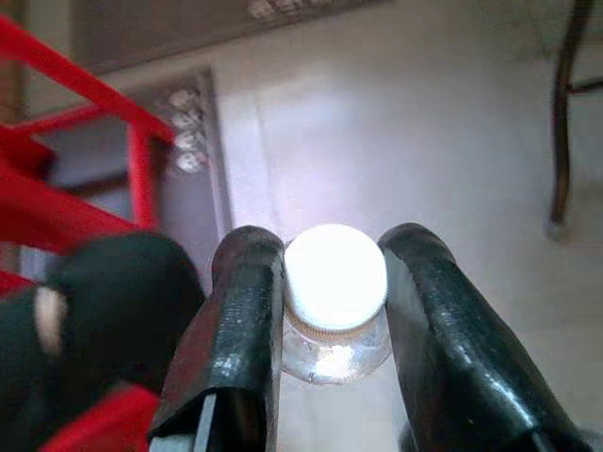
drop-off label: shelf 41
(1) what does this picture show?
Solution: a clear bottle with a white cap is held between two black gripper fingers above a pale floor.
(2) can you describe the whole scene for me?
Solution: two shiny black gripper fingers are holding a clear bottle with a white cap, seen from above. there's a red frame on the left with dark mats on the floor behind it. the floor is pale, and a thin dark leg-like thing stands at the upper right.
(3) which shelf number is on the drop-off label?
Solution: the label says shelf 41.
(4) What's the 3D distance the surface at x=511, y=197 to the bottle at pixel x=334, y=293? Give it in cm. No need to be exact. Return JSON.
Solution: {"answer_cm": 80}
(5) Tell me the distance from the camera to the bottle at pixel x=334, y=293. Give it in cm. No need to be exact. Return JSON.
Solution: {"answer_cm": 9}
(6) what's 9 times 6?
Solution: it's 54
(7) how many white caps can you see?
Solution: there is one white cap.
